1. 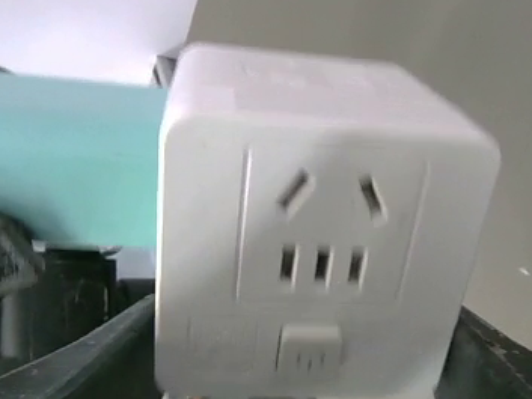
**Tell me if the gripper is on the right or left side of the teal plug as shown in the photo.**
right

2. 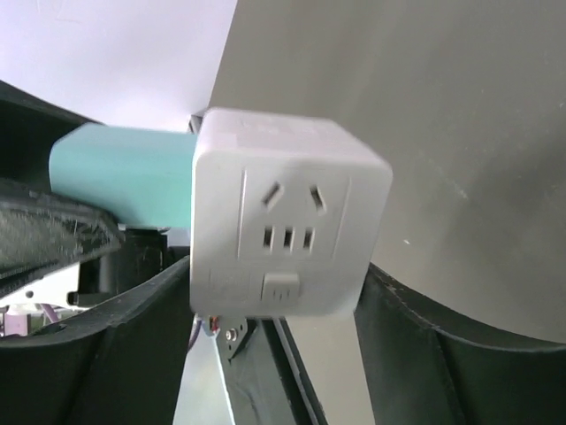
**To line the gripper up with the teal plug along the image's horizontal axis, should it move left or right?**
left

